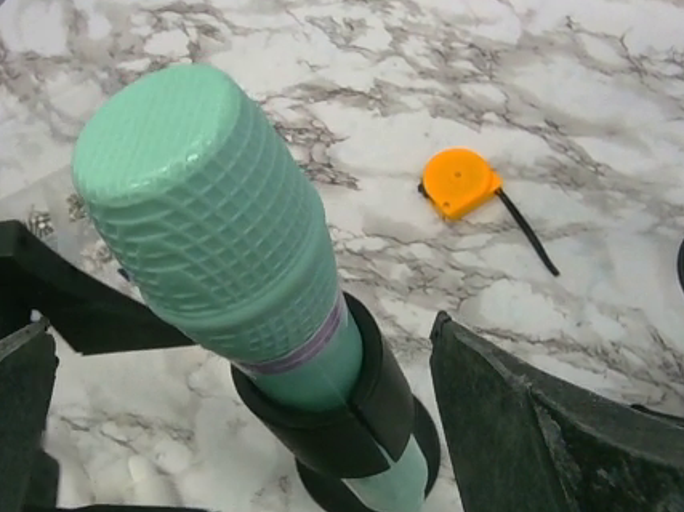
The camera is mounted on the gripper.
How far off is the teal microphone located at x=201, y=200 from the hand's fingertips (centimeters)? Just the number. 5.0
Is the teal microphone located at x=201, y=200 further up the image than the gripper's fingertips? yes
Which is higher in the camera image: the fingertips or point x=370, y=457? the fingertips
